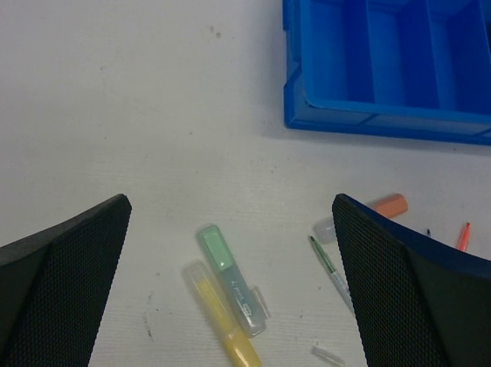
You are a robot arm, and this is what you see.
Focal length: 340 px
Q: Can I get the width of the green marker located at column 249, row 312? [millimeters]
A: 23
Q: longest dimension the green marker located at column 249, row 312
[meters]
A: 0.121
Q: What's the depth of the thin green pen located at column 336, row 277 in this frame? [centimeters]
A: 37.5
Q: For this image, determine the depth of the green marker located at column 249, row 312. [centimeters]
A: 34.9
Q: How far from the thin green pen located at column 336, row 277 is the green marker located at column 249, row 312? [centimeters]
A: 10.4
